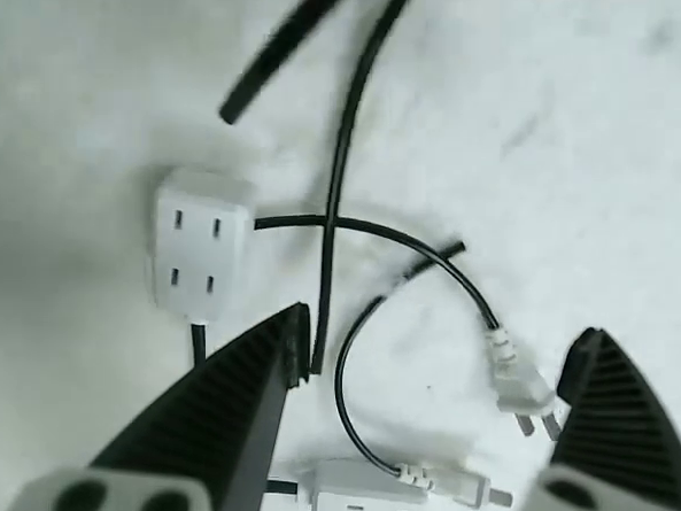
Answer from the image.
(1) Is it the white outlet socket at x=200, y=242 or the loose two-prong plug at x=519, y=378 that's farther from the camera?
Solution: The loose two-prong plug
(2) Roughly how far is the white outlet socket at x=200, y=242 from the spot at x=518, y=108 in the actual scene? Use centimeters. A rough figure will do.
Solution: 11 centimeters
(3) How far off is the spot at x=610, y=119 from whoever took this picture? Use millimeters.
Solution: 170 millimeters
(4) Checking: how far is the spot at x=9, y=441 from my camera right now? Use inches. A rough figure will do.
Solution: 9 inches
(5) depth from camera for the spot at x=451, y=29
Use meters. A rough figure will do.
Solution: 0.16 meters
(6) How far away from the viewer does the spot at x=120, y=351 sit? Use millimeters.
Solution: 207 millimeters
